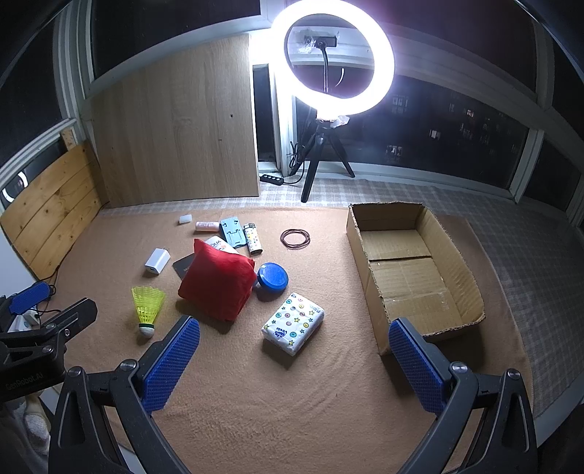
Q1. What's the z-distance of the point at <415, 181> from the camera?
A1. around 58.8 cm

Q2. Next, the distance between the point at <380, 231> and the point at <257, 349>.
A2. around 31.4 cm

Q3. How far does the point at <257, 349> lie from the point of view of this shot?
A3. around 28.6 cm

Q4. Give me the depth of the point at <302, 394>.
A4. around 24.1 cm

Q5. Estimate how far the point at <364, 225> lies from the point at <415, 181> in the physical scene.
A5. around 33.5 cm

Q6. The point at <302, 394> from the point at <195, 389>, distance?
A6. around 14.4 cm

Q7. What distance separates the point at <380, 231> from the camera?
A7. around 42.5 cm

